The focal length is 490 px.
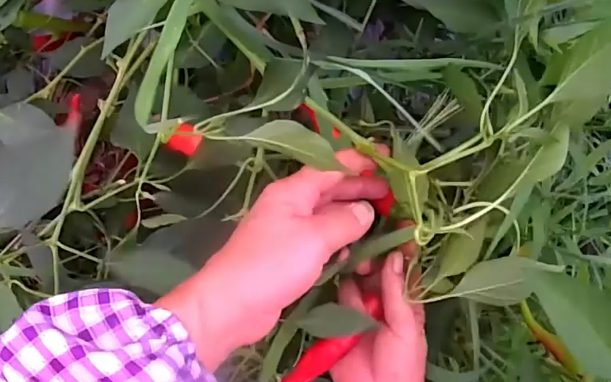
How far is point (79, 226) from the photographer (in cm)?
46.3

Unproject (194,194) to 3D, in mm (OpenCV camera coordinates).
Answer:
(-96, 2, 416)

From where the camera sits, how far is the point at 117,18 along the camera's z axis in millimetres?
252

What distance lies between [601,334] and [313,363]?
21.1 cm

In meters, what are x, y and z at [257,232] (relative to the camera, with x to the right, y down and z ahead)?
(-0.024, 0.021, 0.244)

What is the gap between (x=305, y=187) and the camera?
276 mm

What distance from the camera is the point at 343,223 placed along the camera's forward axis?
0.273m

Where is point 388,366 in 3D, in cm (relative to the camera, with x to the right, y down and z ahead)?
(6.2, 11.9, 32.3)

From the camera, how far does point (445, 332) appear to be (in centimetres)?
46.3

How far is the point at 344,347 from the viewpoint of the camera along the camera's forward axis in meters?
0.351

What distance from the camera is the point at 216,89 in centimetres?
41.7

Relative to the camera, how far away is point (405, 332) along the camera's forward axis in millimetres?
327

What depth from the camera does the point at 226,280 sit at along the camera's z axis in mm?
227
